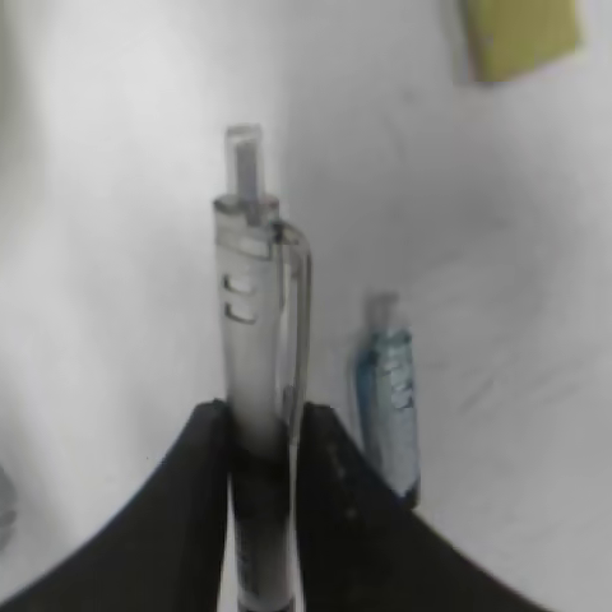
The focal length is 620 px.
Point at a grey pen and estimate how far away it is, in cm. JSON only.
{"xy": [264, 255], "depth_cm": 10.5}
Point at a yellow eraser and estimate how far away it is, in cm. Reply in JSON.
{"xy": [517, 35], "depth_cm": 14.8}
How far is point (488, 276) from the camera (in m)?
0.18
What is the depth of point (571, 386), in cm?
18.6
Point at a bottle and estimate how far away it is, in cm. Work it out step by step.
Position in the image: (385, 385)
Endpoints: (358, 402), (414, 399)
Span in the image = √((414 − 358)² + (402 − 399)²) = 56 px
Real span ≈ 1.7 cm
Distance from the camera = focal length × real span ÷ span in the image = 620 × 1.7 ÷ 56 = 18.8 cm
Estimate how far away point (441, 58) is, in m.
0.16
